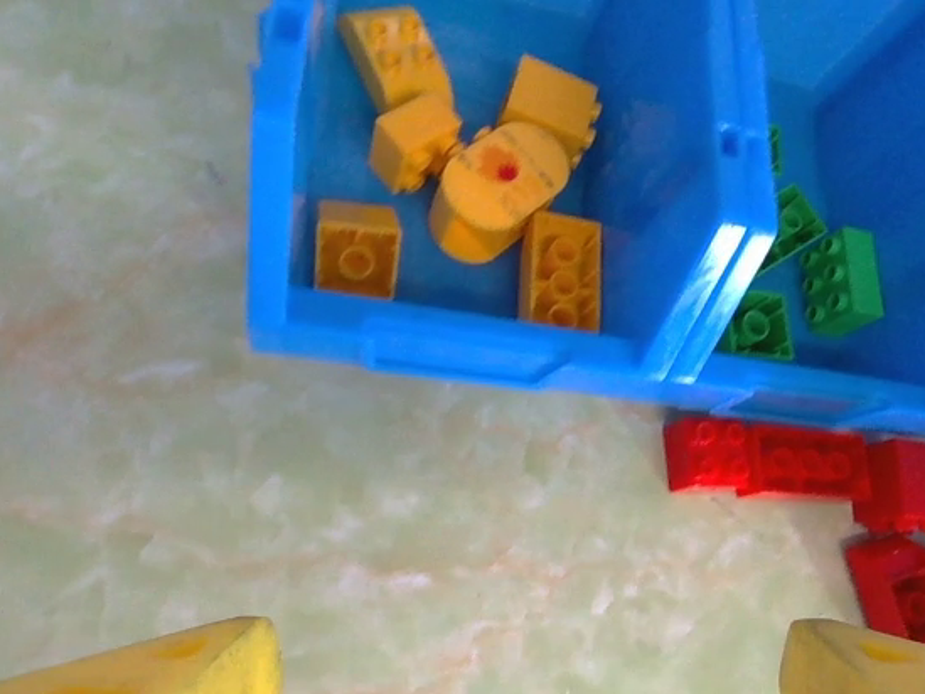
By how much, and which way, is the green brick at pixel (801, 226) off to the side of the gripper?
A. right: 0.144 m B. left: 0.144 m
A.
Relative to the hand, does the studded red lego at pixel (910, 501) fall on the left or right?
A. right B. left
A.
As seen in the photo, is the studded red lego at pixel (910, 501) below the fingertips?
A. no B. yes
A.
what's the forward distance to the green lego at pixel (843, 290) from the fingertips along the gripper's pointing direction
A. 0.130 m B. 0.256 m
B.
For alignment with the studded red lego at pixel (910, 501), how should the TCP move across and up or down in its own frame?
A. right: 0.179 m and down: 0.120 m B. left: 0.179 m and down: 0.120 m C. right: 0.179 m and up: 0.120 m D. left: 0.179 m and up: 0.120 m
A.
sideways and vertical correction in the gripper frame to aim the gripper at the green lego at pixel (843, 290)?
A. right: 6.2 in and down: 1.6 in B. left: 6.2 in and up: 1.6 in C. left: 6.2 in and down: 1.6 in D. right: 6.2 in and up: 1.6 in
A.
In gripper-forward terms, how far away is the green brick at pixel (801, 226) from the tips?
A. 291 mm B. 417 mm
A.
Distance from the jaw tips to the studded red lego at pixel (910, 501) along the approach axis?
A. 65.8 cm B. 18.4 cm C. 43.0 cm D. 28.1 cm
B.
